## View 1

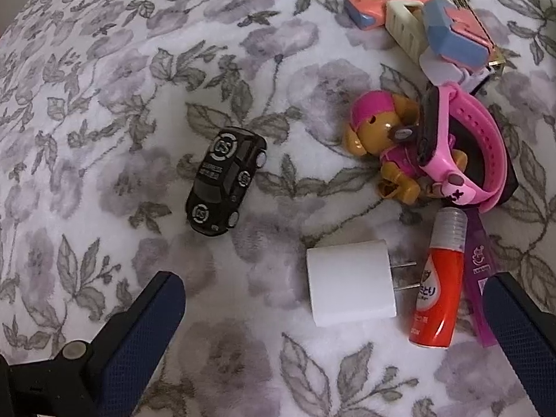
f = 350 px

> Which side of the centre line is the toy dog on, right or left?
right
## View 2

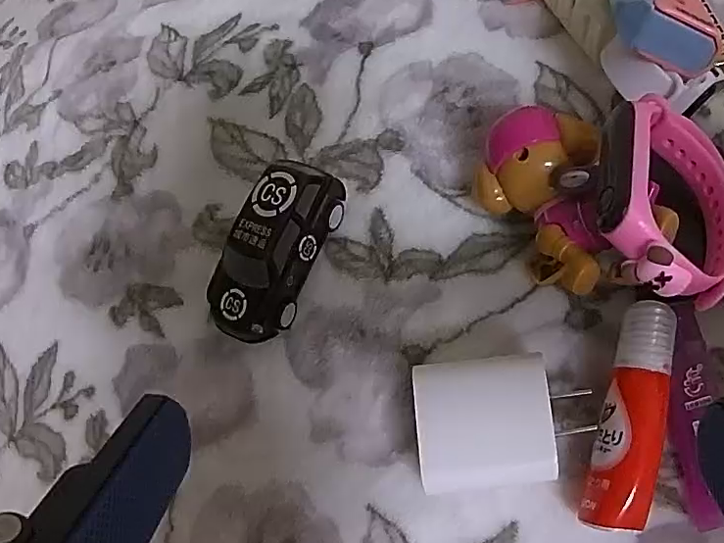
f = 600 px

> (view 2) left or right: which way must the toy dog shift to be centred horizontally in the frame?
left
